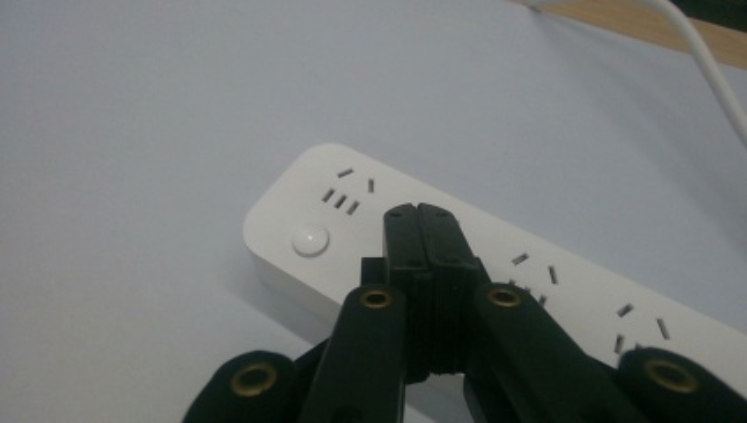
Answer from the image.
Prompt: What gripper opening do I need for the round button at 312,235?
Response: 0.014 meters.

